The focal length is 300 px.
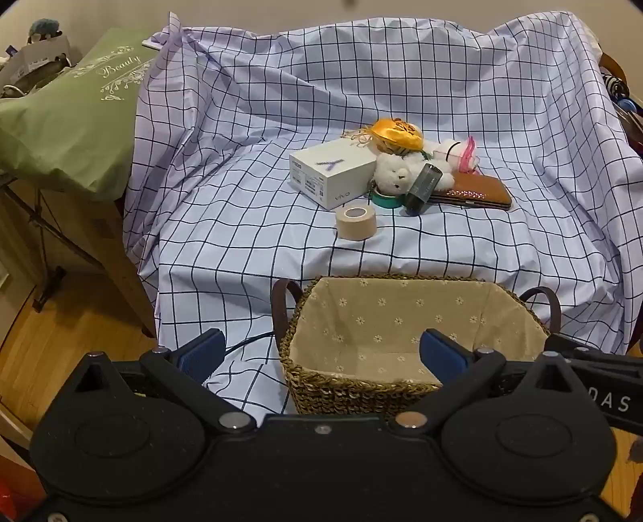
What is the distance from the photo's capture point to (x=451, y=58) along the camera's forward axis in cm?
48.1

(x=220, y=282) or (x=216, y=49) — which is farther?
(x=216, y=49)

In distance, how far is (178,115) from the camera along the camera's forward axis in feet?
1.41

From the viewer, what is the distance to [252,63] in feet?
1.69

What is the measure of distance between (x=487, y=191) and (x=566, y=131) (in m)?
0.27

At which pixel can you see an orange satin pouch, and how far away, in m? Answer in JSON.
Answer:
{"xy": [396, 135], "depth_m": 0.384}

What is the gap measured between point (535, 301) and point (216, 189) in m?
0.50

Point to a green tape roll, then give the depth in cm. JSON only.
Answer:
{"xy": [386, 199], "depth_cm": 40.1}

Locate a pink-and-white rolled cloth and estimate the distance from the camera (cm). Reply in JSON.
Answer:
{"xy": [462, 153], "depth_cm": 44.1}

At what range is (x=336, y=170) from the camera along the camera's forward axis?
0.38 meters

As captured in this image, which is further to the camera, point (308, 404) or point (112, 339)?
point (112, 339)

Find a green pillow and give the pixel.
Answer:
[68,121]

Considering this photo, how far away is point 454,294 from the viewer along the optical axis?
1.109 feet

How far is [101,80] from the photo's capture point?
12.60 inches

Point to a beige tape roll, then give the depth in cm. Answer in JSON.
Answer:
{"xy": [357, 223], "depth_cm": 33.2}

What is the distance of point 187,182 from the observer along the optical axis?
448 mm

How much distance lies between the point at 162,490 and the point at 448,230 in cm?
38.3

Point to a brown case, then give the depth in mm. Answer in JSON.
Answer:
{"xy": [472, 193], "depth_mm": 401}

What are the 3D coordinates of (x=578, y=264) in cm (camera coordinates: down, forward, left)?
(0.3, 31.2, -36.1)

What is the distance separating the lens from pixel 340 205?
0.42m

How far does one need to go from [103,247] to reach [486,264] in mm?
753

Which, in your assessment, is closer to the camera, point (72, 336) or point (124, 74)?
point (124, 74)

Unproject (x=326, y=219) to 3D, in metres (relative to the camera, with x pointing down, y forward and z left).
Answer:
(-0.056, 0.392, -0.002)
